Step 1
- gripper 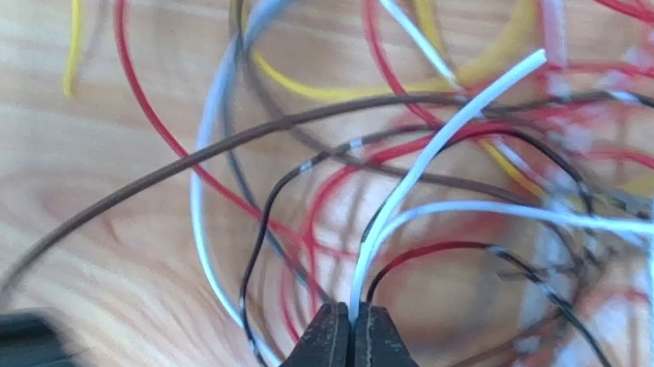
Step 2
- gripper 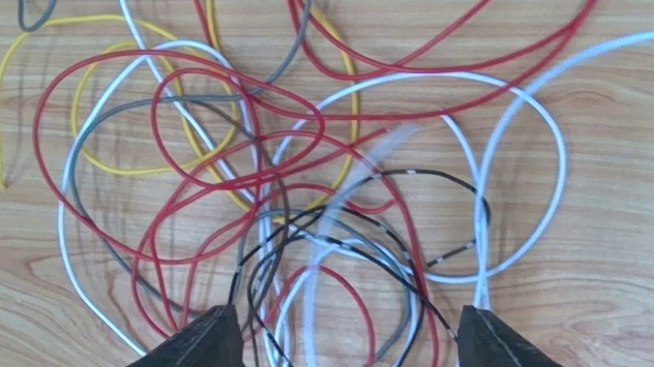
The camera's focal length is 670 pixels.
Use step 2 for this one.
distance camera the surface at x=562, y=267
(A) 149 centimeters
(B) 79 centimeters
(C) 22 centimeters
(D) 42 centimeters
(C)
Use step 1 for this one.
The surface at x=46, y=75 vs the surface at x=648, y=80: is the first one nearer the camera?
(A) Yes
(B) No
(B)
